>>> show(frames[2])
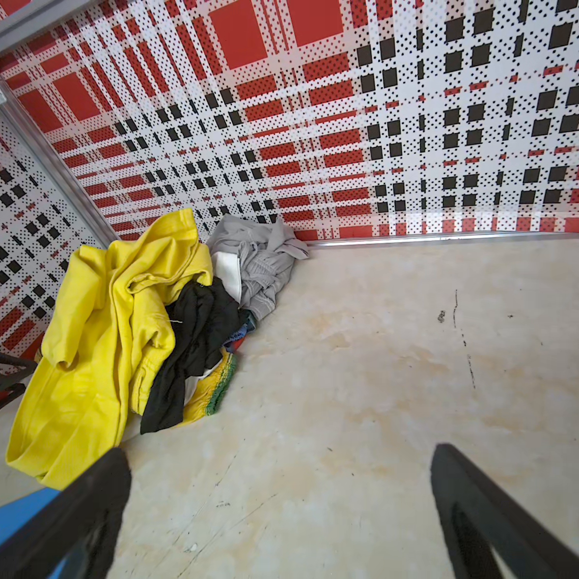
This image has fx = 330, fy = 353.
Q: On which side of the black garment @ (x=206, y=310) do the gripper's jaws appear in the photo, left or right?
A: right
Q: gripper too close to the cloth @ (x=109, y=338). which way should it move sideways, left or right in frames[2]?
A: right
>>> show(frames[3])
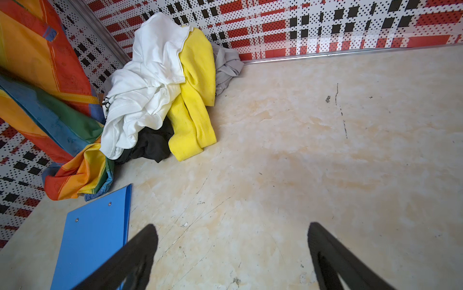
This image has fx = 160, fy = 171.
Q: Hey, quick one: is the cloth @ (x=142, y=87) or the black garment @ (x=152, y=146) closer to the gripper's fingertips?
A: the black garment
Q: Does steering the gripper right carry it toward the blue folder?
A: no
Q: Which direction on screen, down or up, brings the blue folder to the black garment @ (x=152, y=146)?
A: up
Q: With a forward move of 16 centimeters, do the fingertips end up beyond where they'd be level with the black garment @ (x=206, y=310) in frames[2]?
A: no
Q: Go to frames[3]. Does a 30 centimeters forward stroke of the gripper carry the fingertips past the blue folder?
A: yes
